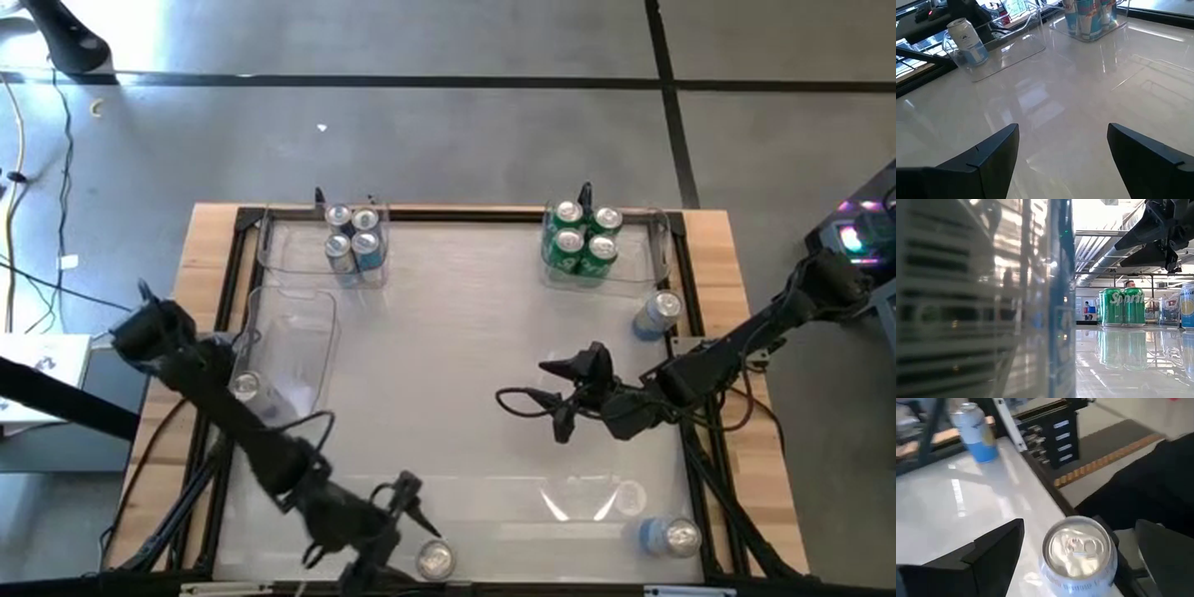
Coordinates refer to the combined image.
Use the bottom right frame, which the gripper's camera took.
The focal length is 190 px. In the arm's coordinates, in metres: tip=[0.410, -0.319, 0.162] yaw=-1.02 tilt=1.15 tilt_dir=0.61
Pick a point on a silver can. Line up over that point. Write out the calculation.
Silver can: at (1078, 555)
Going straight down, the gripper lands at: (1086, 557)
Offset right in the picture: about -0.007 m
Offset up in the picture: about 0.002 m
Picture right, in the arm's axes = (cos(yaw), sin(yaw)) = (cos(-1.02), sin(-1.02)) = (0.523, -0.852)
Picture up, in the arm's axes = (-sin(yaw), cos(yaw)) = (0.852, 0.523)
Move = offset right * picture right + offset up * picture up = -0.007 * (0.523, -0.852) + 0.002 * (0.852, 0.523) = (-0.002, 0.007) m
New position = tip + move = (0.410, -0.319) + (-0.002, 0.007) = (0.408, -0.312) m
Length of the move = sqrt((-0.002)^2 + 0.007^2) = 0.007 m
Lined up before moving (within 0.02 m)? 0.007 < 0.02, so yes
